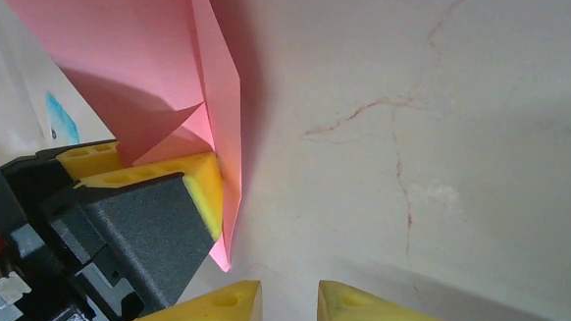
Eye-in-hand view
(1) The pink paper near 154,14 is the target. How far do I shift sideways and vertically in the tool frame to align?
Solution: Left by 54 mm and up by 56 mm.
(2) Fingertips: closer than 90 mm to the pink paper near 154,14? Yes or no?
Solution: No.
